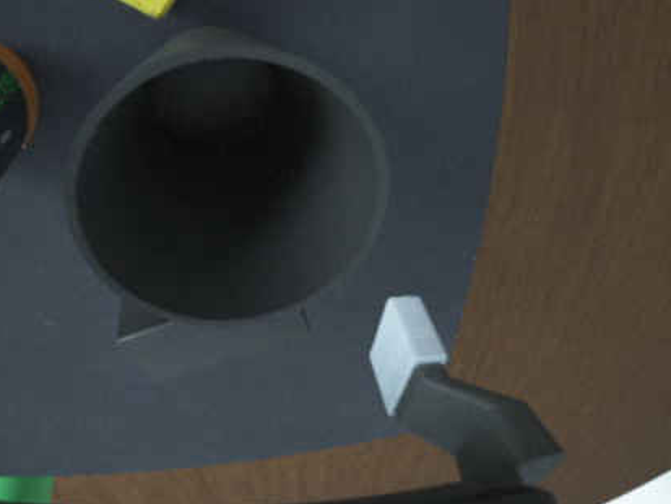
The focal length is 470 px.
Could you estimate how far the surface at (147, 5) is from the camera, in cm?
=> about 13.9 cm
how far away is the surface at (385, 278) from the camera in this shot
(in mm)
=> about 288 mm
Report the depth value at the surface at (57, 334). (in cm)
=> about 25.2 cm
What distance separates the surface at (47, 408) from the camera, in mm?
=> about 293 mm
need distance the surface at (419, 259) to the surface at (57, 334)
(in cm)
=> about 23.0 cm
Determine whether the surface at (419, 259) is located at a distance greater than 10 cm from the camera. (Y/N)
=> Y
